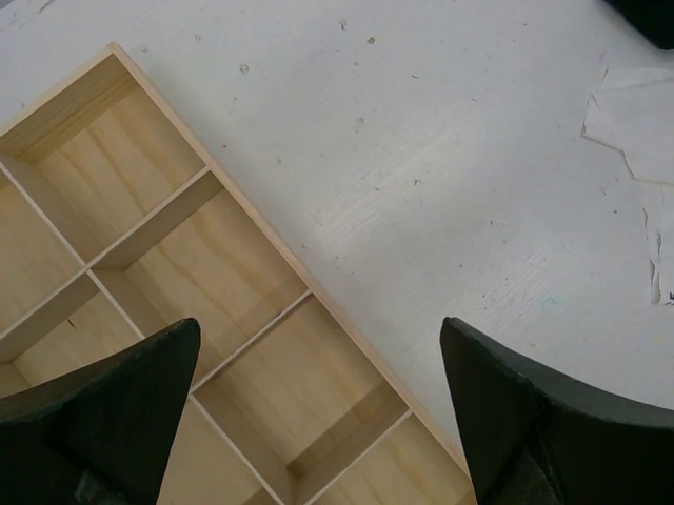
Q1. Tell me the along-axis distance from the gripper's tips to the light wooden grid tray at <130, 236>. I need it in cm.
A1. 12 cm in the pointing direction.

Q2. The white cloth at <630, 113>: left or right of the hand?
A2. I'm going with right.

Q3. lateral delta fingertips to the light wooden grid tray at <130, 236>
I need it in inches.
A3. Maybe 5 in left.

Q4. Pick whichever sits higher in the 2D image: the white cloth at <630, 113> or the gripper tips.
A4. The white cloth at <630, 113> is higher in the 2D image.

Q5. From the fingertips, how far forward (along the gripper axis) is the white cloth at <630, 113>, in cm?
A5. About 24 cm.

